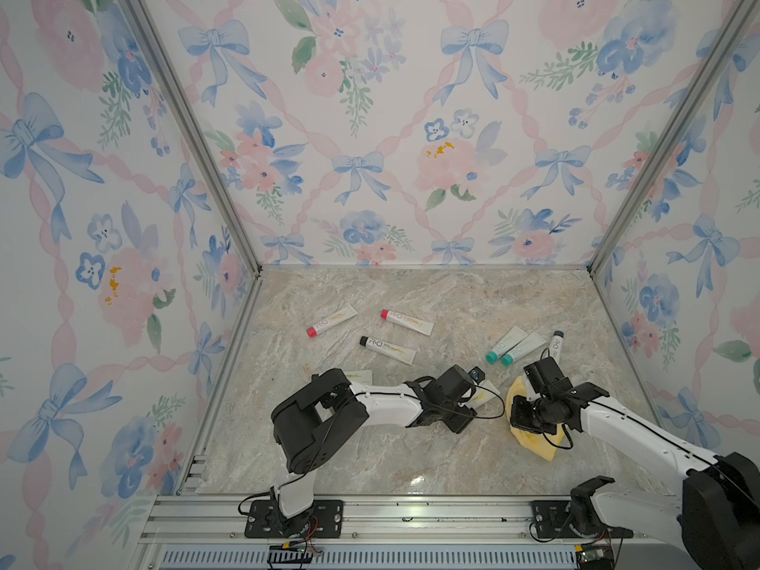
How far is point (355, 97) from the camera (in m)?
0.854
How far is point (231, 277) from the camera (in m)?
1.130
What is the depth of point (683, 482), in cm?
43.2
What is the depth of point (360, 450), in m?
0.853
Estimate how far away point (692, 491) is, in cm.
42.1
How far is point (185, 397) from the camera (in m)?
0.881
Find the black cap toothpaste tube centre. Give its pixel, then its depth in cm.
(403, 354), 102.0 cm
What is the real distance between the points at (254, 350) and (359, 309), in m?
0.328
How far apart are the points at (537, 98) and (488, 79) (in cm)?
13.0
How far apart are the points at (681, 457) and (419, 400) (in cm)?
39.0
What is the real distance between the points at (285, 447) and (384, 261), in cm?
84.7
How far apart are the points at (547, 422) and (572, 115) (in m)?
0.739
